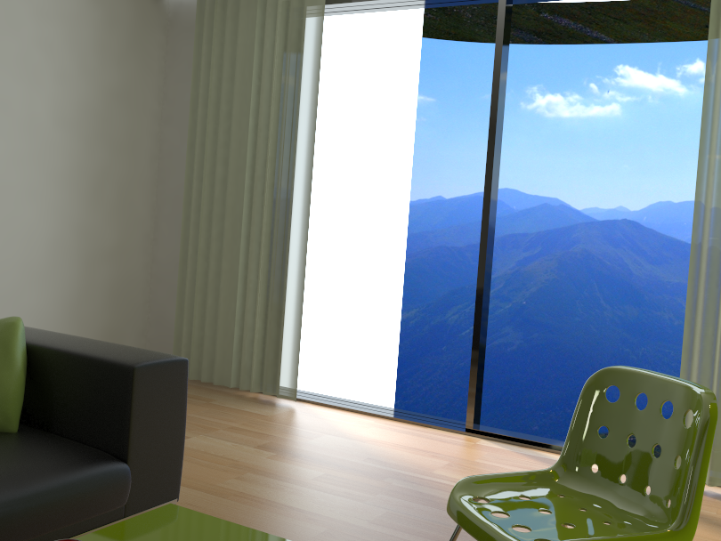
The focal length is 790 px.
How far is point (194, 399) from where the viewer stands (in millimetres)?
4709

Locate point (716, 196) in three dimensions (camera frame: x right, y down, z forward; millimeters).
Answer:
(1628, -339, 3579)

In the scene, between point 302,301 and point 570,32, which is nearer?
point 302,301

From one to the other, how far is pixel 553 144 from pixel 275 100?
6.19 m

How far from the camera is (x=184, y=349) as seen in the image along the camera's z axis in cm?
518

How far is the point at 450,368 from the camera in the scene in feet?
34.7

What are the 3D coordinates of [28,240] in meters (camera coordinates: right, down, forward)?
(-1.94, -0.18, 4.64)

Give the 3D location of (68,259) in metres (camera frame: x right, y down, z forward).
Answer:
(-1.81, -0.07, 4.90)

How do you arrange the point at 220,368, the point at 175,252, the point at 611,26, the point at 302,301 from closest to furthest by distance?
the point at 302,301, the point at 220,368, the point at 175,252, the point at 611,26

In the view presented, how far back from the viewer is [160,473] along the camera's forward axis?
8.28 ft

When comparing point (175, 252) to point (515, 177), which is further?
point (515, 177)

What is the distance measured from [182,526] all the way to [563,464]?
1028mm

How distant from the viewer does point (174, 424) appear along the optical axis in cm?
256

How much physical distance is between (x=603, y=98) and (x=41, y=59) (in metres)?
7.36

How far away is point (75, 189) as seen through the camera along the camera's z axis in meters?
4.89

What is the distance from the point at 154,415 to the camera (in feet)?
8.12

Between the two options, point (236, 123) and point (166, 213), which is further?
point (166, 213)

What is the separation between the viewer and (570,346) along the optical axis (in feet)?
33.4

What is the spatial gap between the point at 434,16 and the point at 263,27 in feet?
19.5

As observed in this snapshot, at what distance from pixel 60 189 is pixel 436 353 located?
21.7 ft

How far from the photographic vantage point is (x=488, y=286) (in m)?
4.38

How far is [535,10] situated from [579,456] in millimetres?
9095

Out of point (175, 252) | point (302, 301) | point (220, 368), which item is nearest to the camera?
point (302, 301)
